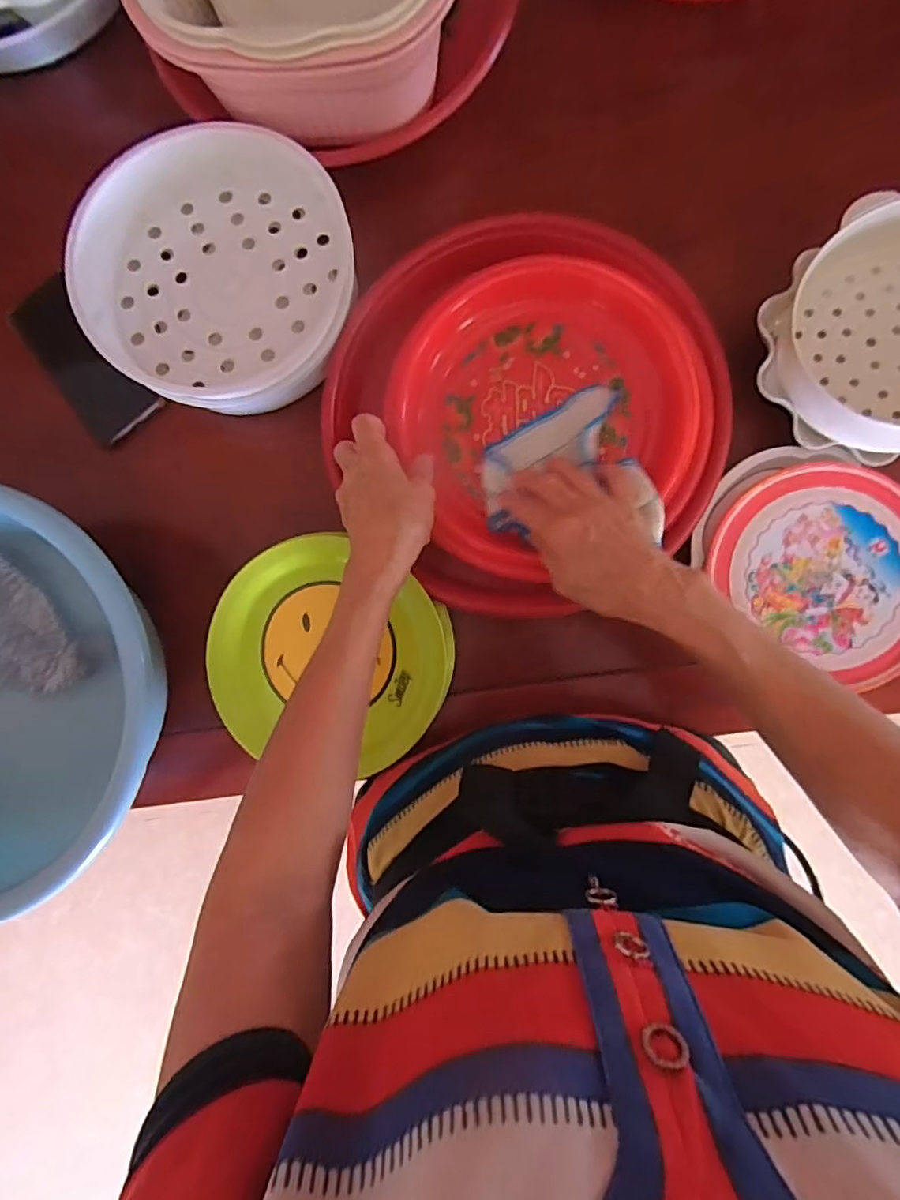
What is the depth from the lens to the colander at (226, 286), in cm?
46.1
